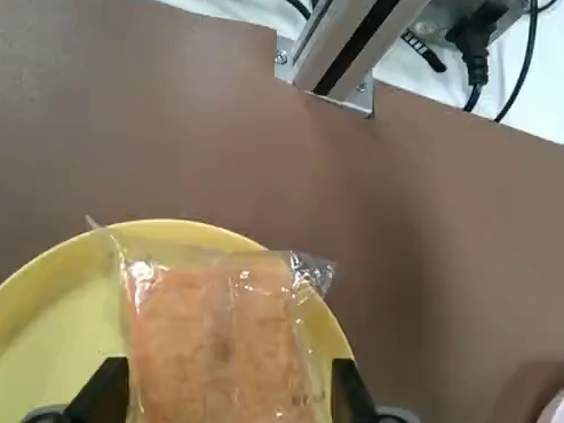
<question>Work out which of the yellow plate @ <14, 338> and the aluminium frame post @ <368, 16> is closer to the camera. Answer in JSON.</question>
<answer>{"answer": "yellow plate"}</answer>
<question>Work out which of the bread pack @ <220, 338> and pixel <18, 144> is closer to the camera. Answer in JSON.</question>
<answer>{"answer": "bread pack @ <220, 338>"}</answer>
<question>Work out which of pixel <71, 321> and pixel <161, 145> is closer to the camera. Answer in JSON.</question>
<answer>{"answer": "pixel <71, 321>"}</answer>
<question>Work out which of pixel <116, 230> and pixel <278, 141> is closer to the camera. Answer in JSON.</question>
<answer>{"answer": "pixel <116, 230>"}</answer>
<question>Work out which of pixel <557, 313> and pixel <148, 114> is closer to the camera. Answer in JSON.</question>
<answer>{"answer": "pixel <148, 114>"}</answer>
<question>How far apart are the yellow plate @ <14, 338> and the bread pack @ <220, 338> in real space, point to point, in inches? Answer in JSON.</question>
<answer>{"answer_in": 3.6}</answer>
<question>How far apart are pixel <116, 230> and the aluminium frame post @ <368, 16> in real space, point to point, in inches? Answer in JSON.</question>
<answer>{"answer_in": 6.7}</answer>
